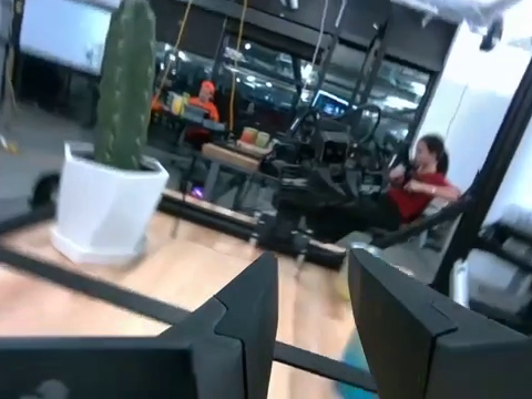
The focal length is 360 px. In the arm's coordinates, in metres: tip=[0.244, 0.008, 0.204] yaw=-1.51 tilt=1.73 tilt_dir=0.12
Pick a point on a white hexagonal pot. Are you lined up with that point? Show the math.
White hexagonal pot: at (109, 195)
Spot straight below the gripper: below the picture
Offset right in the picture ≈ -0.200 m
Offset up in the picture ≈ 0.348 m
Picture right, in the arm's axes = (cos(yaw), sin(yaw)) = (cos(-1.51), sin(-1.51)) = (0.061, -0.998)
Picture up, in the arm's axes = (-sin(yaw), cos(yaw)) = (0.998, 0.061)
Move = offset right × picture right + offset up × picture up = -0.200 × (0.061, -0.998) + 0.348 × (0.998, 0.061) = (0.335, 0.221) m
New position = tip + move = (0.244, 0.008) + (0.335, 0.221) = (0.579, 0.229) m
Length of the move = √(0.335² + 0.221²) = 0.401 m
Lined up (within 0.02 m)? 0.401 ≥ 0.02, so no
